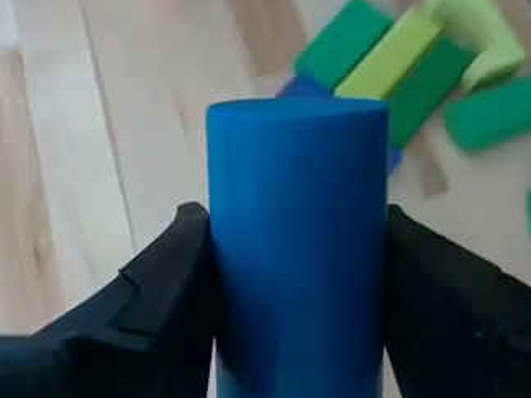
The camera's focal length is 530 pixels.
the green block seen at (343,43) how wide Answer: Approx. 2.8cm
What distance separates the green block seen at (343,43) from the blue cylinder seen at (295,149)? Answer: Approx. 24.6cm
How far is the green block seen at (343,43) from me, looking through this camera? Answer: Approx. 31.3cm
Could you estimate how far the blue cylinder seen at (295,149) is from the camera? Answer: Approx. 8.0cm
